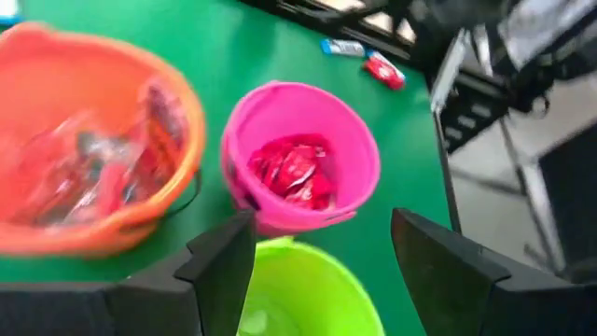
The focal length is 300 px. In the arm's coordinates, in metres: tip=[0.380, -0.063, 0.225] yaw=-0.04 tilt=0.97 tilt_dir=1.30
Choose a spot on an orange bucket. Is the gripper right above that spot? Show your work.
Orange bucket: pixel (56, 232)
Spot straight below the gripper: (236, 316)
Offset right in the picture ≈ -0.120 m
Offset up in the picture ≈ 0.018 m
Picture right, in the arm's axes = (cos(yaw), sin(yaw)) = (cos(-0.04), sin(-0.04)) = (0.999, -0.040)
Picture up, in the arm's axes = (-sin(yaw), cos(yaw)) = (0.040, 0.999)
Move = offset right × picture right + offset up × picture up = -0.120 × (0.999, -0.040) + 0.018 × (0.040, 0.999) = (-0.119, 0.023) m
New position = tip + move = (0.380, -0.063) + (-0.119, 0.023) = (0.261, -0.040) m
Length of the move = √((-0.119)² + 0.023²) = 0.121 m
Lined up (within 0.02 m)? 0.121 ≥ 0.02, so no
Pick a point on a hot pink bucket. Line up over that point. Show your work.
Hot pink bucket: pixel (363, 153)
Spot straight below the gripper: (236, 316)
Offset right in the picture ≈ 0.102 m
Offset up in the picture ≈ 0.148 m
Picture right, in the arm's axes = (cos(yaw), sin(yaw)) = (cos(-0.04), sin(-0.04)) = (0.999, -0.040)
Picture up, in the arm's axes = (-sin(yaw), cos(yaw)) = (0.040, 0.999)
Move = offset right × picture right + offset up × picture up = 0.102 × (0.999, -0.040) + 0.148 × (0.040, 0.999) = (0.108, 0.144) m
New position = tip + move = (0.380, -0.063) + (0.108, 0.144) = (0.488, 0.081) m
Length of the move = √(0.108² + 0.144²) = 0.180 m
Already lined up (within 0.02 m)? 0.180 ≥ 0.02, so no
